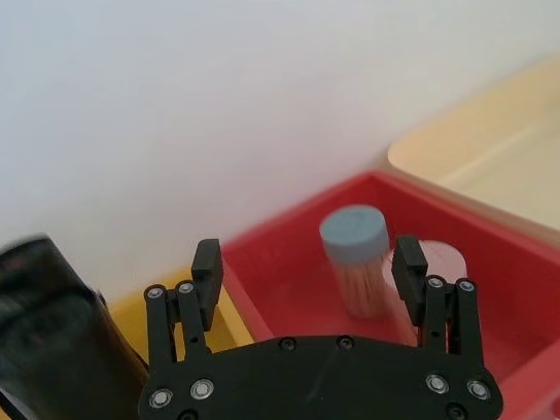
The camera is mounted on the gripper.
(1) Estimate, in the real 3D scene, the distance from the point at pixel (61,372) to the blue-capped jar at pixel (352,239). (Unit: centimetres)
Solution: Estimated: 19.9 cm.
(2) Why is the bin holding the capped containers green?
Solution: It isn't green; the bin holding the containers is red.
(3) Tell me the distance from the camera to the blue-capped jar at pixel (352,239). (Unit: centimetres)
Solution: It's roughly 29.6 cm from the lens.
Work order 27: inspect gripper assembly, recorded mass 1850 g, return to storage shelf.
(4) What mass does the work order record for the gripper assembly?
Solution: 1850 g
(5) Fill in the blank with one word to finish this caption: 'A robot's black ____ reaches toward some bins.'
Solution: Gripper
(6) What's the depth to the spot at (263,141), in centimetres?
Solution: 36.0 cm from the camera.
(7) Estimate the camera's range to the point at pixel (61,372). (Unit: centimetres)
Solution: Somewhere near 15.7 cm.
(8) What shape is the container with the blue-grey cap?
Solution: It is shaped like a cylinder.
